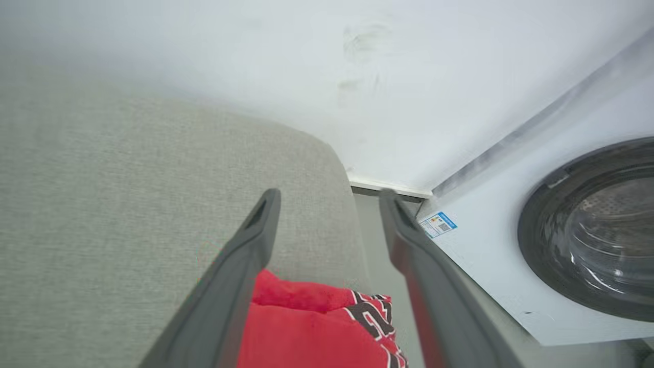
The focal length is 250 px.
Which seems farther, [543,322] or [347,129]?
[543,322]

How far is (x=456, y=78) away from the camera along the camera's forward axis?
1.771 ft

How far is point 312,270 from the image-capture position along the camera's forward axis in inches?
10.43

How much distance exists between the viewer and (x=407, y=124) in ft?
2.098

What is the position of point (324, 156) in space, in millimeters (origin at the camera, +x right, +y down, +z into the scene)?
(-2, -38, 393)

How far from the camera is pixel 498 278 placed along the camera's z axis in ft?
2.753

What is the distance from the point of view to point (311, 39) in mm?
440

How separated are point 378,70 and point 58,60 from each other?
0.576m

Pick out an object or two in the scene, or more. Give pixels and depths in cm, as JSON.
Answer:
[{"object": "washing machine", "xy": [587, 230], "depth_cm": 60.3}]

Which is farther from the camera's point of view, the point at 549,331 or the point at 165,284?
the point at 549,331

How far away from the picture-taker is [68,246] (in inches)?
7.11

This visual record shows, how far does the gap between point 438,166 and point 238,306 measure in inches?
33.44

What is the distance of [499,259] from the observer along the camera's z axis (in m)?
0.797

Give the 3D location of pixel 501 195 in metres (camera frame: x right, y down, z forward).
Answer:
(0.501, 0.043, 0.699)

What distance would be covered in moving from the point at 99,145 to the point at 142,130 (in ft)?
0.142

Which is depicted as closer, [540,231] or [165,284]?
[165,284]

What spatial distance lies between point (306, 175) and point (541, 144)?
2.009 ft

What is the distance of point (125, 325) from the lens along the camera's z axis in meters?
0.172
